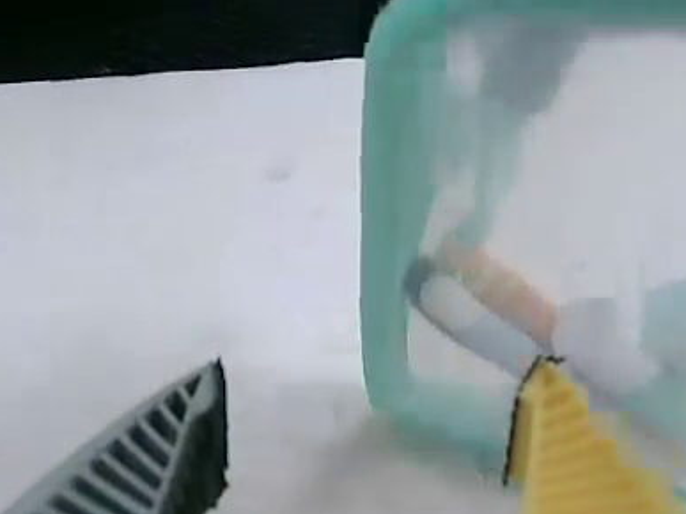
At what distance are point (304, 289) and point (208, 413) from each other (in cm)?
20.8

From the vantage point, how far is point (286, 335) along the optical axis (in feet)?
1.01

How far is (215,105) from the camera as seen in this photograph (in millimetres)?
399

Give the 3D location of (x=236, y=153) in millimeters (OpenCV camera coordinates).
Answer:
(-50, -49, 378)

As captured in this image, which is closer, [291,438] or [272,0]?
[291,438]

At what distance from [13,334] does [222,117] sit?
156mm

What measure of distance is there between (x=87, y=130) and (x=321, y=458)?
0.643ft

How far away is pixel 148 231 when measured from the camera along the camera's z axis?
1.100 feet

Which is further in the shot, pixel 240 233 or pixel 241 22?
pixel 241 22

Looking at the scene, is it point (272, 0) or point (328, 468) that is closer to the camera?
point (328, 468)

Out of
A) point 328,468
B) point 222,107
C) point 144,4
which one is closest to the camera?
point 328,468

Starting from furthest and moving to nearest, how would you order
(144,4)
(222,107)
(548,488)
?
(144,4) → (222,107) → (548,488)

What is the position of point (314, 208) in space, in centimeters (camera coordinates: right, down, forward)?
(-1.3, -2.2, 35.9)

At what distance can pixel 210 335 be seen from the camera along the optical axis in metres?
0.30

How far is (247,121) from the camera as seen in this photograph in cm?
39.4

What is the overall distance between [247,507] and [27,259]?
0.14 metres

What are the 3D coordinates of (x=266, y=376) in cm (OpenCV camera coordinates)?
(-2.8, 4.4, 29.4)

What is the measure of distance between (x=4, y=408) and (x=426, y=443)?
0.15 m

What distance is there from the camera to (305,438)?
27.9 centimetres

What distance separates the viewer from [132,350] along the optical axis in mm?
294

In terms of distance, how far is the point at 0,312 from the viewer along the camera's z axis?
0.967 ft

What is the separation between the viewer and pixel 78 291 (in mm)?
308

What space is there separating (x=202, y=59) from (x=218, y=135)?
0.36m
